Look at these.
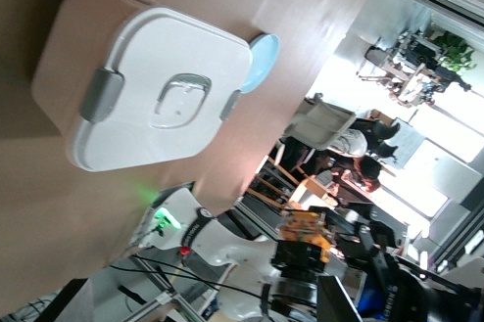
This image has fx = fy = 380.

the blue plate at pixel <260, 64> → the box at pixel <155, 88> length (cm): 61.5
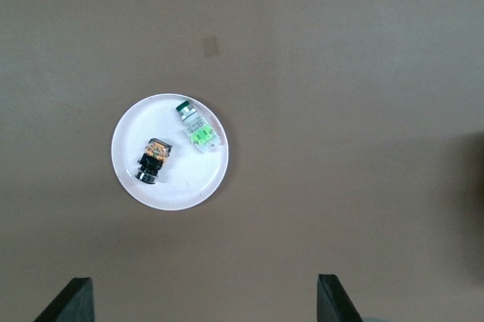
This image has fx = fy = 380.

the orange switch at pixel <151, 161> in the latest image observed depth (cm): 58.5
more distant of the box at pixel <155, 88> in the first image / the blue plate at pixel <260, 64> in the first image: blue plate
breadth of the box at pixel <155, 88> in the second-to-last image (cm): 23.0
